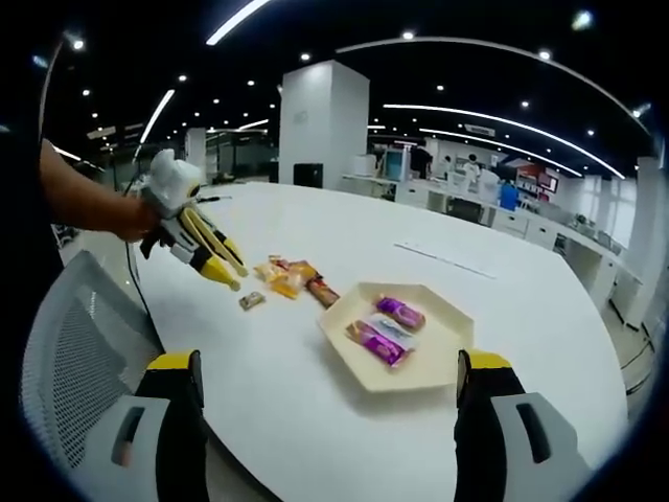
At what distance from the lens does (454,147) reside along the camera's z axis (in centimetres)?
519.5

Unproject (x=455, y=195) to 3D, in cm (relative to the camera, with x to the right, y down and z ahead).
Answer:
(133.3, -64.1, 203.2)

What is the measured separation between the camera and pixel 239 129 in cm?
529.5

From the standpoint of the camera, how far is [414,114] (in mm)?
4780

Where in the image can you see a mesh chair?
(73, 345)

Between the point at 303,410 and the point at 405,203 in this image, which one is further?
the point at 405,203

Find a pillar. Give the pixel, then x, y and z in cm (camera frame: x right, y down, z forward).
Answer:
(324, 126), at (-8.1, -169.9, 255.4)

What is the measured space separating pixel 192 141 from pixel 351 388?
6.976 m

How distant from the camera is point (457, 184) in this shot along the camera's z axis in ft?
6.592

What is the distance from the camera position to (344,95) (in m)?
2.521

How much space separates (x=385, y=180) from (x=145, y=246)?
8.399 ft

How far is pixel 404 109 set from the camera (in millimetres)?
4542

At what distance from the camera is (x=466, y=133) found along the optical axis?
4564 mm

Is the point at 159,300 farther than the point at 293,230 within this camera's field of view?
No

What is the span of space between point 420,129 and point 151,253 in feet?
21.679

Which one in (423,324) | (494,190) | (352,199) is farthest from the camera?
(494,190)

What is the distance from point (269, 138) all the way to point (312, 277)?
605.1 cm

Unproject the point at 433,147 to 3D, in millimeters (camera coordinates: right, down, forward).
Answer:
(2894, -3019, 5215)

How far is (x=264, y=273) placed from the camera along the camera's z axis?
0.400m
